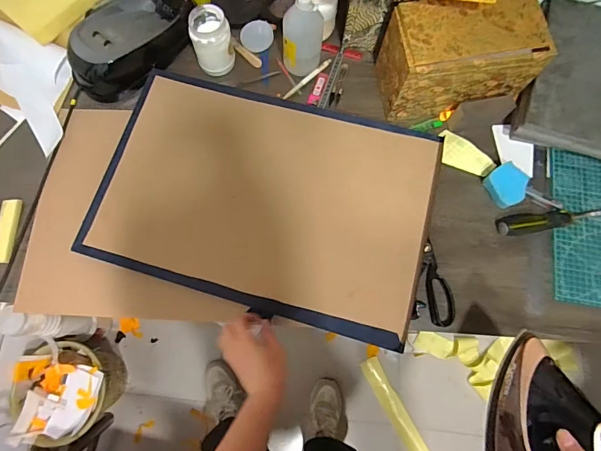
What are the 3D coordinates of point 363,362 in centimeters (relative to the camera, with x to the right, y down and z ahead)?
(20.6, 45.5, 135.3)

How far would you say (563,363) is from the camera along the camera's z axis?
1.341 meters

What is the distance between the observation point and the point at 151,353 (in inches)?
52.75

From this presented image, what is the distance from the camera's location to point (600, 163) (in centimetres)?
77.2

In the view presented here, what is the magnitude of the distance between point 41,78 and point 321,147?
1.990ft

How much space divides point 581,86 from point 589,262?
12.28 inches

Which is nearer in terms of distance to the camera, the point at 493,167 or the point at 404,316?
the point at 404,316

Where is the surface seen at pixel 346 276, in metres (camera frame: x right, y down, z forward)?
(0.076, 0.085, 0.676)

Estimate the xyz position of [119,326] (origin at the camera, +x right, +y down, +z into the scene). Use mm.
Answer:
(-635, 352, 1336)

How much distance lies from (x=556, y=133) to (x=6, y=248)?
3.278 feet

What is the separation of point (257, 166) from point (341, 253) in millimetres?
223

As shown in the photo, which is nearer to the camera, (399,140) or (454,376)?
(399,140)

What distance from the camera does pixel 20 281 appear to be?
26.64 inches

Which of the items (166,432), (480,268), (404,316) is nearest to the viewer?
(404,316)

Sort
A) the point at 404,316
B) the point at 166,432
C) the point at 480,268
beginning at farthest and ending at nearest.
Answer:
the point at 166,432
the point at 480,268
the point at 404,316

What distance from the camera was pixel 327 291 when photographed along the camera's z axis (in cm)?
67.1

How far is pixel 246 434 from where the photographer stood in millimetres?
489

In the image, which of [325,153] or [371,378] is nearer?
[325,153]

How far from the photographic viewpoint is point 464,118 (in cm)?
75.9

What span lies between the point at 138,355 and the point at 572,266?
125.8 cm

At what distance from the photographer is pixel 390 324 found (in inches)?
26.03

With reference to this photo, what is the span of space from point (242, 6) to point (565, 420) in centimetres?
89.5

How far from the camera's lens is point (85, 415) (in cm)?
102.9
